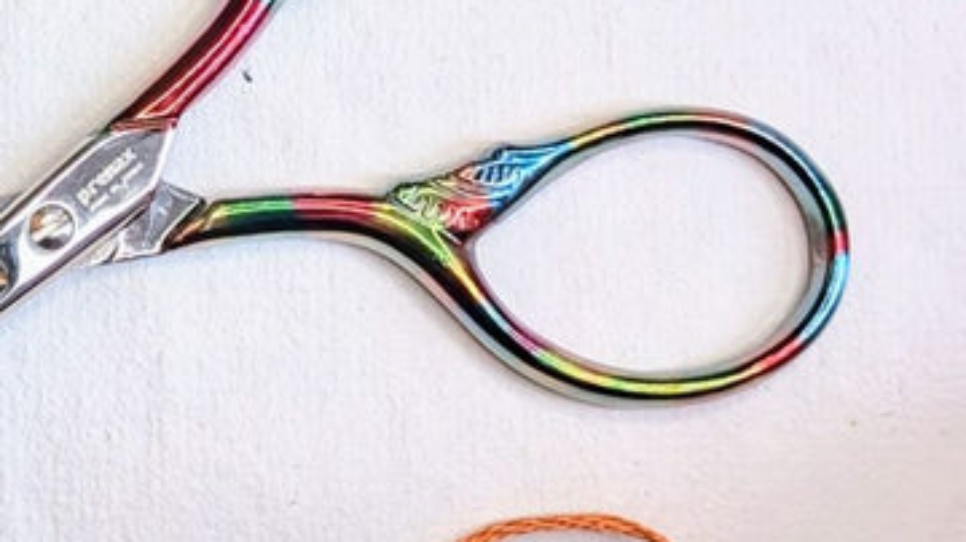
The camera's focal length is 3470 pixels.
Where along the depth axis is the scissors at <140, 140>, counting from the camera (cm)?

25.9

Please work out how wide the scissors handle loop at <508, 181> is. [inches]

0.7

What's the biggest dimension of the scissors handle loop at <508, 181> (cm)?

4.9

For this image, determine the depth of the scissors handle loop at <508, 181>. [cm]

26.1

